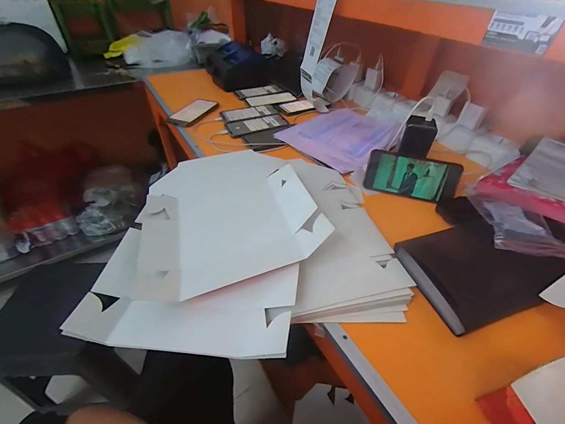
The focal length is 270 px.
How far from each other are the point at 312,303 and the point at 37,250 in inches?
64.89

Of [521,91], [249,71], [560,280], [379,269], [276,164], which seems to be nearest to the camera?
[560,280]

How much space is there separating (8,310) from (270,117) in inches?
35.09

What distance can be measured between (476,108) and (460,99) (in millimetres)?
103

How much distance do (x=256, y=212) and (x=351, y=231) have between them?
0.527 ft

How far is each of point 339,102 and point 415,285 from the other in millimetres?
693

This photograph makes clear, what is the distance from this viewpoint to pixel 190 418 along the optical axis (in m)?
0.69

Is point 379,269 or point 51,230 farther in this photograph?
point 51,230

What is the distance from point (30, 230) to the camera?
1283mm

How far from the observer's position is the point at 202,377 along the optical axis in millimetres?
715

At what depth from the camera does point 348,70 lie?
894 mm

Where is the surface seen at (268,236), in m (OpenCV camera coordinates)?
(-0.022, 0.039, 0.417)

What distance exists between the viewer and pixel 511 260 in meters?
0.36

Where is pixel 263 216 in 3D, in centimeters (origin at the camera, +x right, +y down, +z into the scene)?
(-3.2, 0.8, 44.4)

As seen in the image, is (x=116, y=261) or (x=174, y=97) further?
(x=174, y=97)

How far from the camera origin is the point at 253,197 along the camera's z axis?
48.1 cm

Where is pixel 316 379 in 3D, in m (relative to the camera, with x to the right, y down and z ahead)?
(0.112, 0.558, 0.887)

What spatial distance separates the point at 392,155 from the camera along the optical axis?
522 mm

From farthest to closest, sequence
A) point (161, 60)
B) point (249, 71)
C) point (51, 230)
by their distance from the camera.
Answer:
point (51, 230)
point (161, 60)
point (249, 71)

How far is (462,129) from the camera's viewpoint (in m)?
0.65

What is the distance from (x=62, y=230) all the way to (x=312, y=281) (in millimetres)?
1531

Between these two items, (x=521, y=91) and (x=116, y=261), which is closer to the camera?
(x=116, y=261)

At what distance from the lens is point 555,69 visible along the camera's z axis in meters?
0.61
